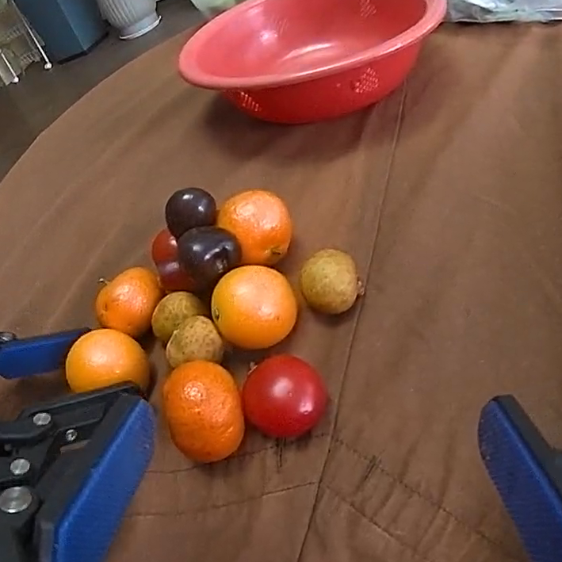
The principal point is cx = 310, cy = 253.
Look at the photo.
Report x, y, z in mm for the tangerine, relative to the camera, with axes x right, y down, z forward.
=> (-39, 52, 164)
